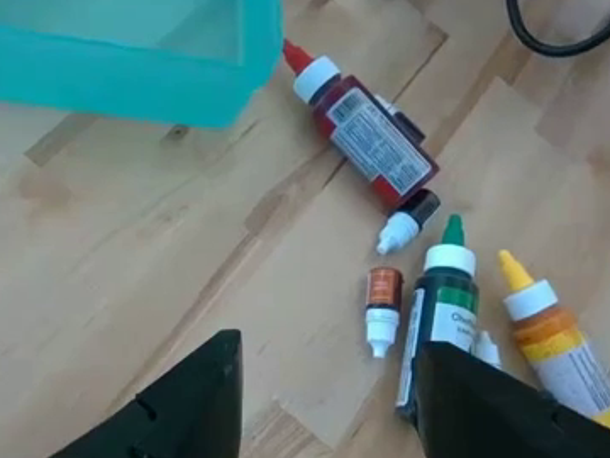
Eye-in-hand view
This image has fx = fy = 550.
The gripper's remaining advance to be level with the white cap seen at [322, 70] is 9.3 in.
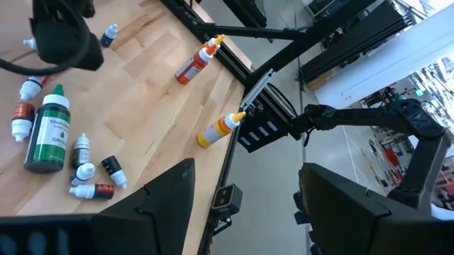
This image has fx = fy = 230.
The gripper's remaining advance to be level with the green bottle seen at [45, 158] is 4.9 in.
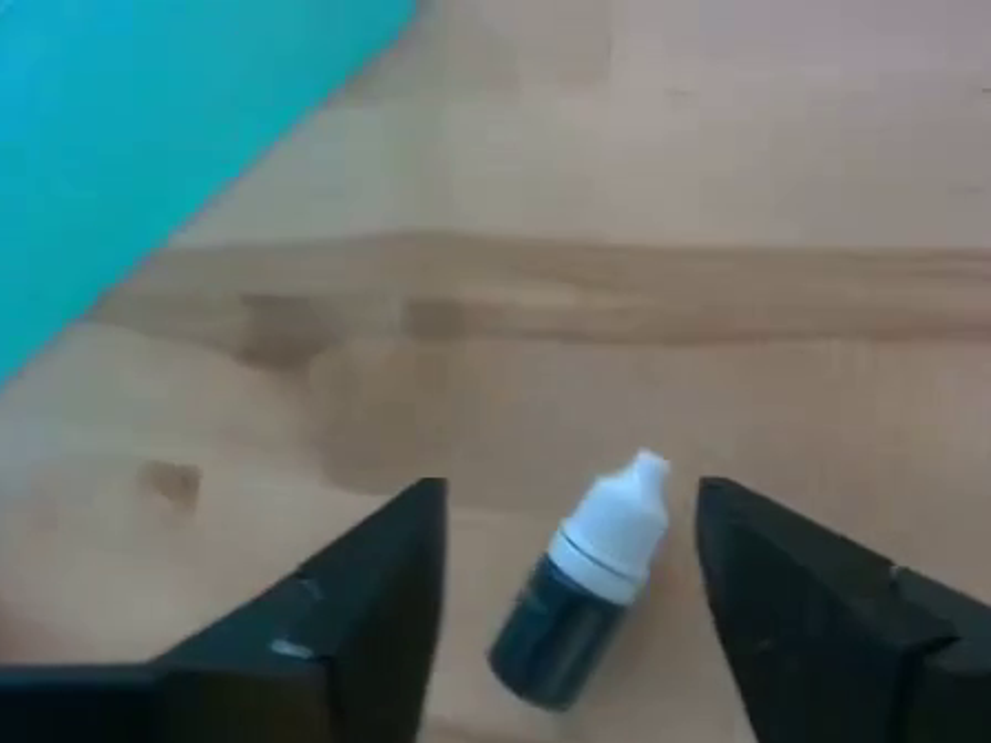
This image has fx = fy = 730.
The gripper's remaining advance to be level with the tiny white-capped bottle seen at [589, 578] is 0.4 in.
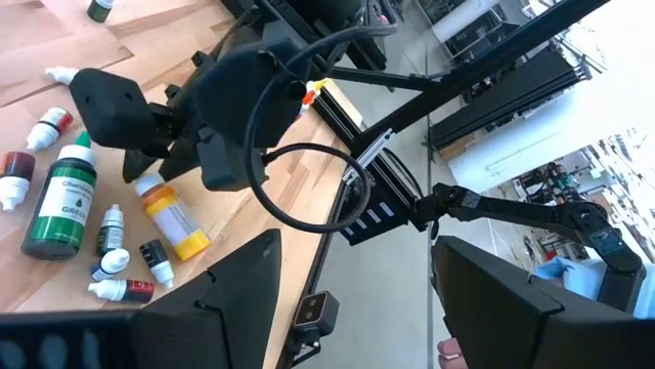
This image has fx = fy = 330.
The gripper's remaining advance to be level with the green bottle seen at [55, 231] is 4.9 in.
